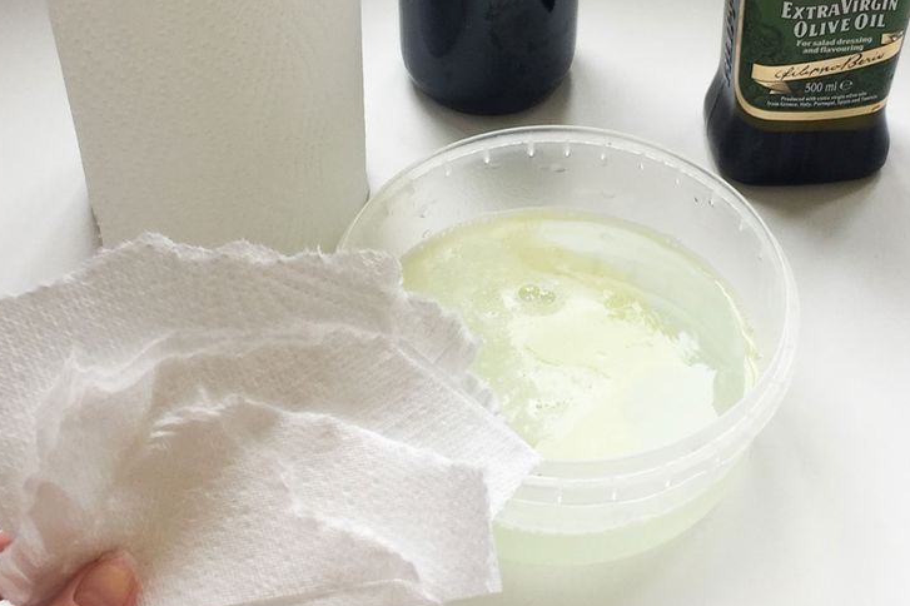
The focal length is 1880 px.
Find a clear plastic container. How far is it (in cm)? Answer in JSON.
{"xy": [647, 202], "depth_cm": 64.7}
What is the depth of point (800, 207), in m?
0.69
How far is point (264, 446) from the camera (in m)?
0.50
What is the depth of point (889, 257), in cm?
66.7
